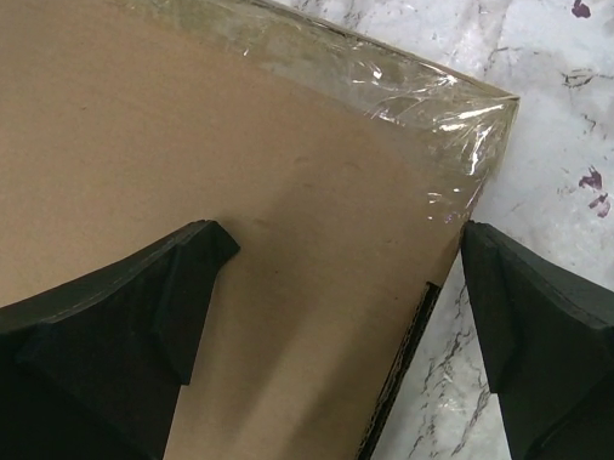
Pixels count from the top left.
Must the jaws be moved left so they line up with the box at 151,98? Yes
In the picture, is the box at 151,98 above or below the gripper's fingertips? Above.
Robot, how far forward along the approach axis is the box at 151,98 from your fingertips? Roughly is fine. 4 cm.
